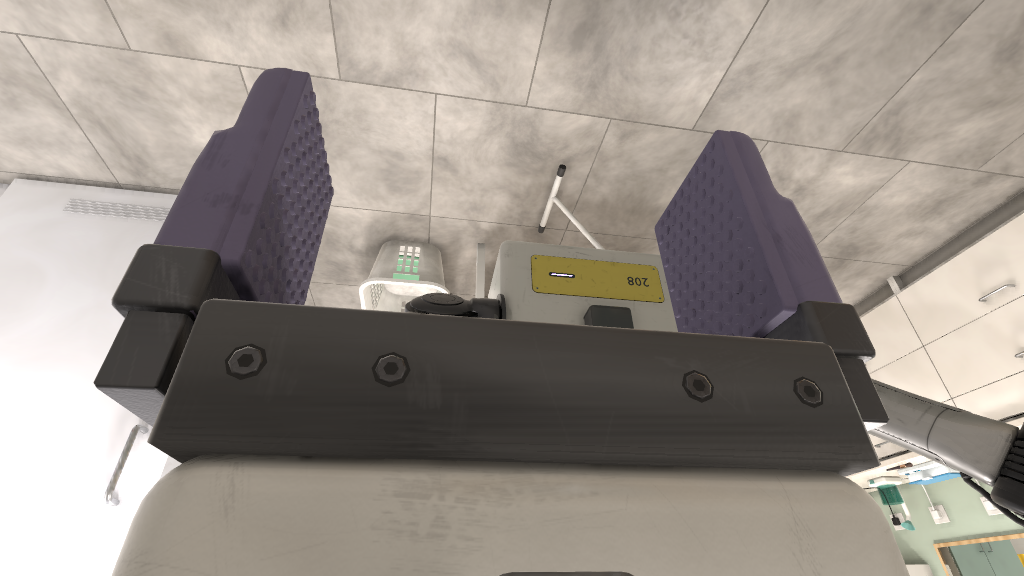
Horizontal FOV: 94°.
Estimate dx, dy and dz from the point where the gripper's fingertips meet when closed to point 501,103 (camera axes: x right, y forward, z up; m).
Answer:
(-0.035, 1.487, 0.585)

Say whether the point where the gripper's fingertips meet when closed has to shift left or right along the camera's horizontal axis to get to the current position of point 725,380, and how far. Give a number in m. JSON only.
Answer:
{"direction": "right", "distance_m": 0.031}

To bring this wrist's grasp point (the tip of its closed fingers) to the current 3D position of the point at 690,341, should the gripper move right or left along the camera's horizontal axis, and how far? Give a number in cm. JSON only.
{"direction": "right", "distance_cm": 2.7}

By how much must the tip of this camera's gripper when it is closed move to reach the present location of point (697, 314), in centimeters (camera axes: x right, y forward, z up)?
(4.6, -0.7, -4.0)

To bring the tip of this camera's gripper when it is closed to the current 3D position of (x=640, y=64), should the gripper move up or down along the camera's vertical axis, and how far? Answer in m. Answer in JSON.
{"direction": "up", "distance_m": 0.665}

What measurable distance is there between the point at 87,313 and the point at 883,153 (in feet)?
9.470

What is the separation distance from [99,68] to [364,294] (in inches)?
44.42

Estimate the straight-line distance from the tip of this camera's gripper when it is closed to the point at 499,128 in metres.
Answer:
1.658

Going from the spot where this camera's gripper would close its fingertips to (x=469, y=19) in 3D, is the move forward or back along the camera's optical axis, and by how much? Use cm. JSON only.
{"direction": "forward", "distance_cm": 125.4}

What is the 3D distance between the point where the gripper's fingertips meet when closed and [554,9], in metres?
1.452

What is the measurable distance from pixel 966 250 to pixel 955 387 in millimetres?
611

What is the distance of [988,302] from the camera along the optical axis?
2.043 meters

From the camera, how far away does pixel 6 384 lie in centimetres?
144.8

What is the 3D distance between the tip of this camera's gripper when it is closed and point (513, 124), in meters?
1.648

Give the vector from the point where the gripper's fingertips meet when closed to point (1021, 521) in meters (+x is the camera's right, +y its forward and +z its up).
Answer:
(0.496, 0.342, -0.260)

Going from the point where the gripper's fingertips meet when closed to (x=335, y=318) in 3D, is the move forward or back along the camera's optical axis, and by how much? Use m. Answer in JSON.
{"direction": "back", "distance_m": 0.061}

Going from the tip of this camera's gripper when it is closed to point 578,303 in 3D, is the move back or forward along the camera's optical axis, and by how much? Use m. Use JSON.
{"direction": "forward", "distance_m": 0.588}

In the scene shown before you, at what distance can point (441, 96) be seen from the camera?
1.588m

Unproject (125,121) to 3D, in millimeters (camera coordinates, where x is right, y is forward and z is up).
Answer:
(-1324, 1651, 570)

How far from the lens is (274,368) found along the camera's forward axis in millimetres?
61
